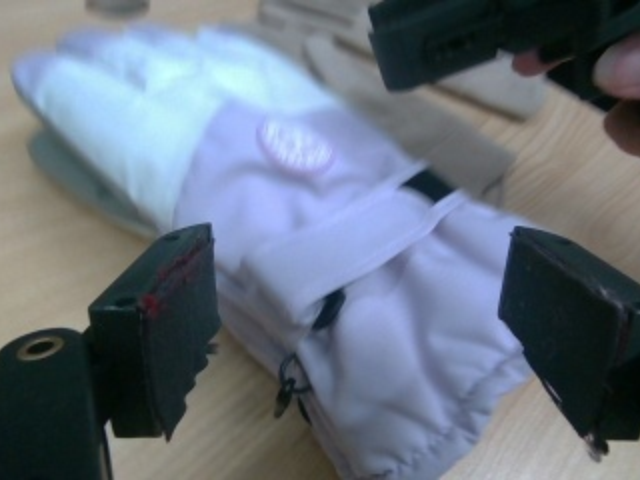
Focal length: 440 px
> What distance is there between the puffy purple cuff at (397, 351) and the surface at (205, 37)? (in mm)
183 millimeters
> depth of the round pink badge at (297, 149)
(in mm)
160 millimeters
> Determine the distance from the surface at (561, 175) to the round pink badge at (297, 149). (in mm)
221 millimeters
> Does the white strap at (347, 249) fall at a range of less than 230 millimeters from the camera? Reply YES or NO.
YES
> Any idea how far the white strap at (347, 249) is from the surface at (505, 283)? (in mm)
53 millimeters
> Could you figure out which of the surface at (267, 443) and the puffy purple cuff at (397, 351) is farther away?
The surface at (267, 443)
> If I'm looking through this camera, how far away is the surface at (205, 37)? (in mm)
220 millimeters
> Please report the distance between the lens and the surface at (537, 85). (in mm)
346 millimeters
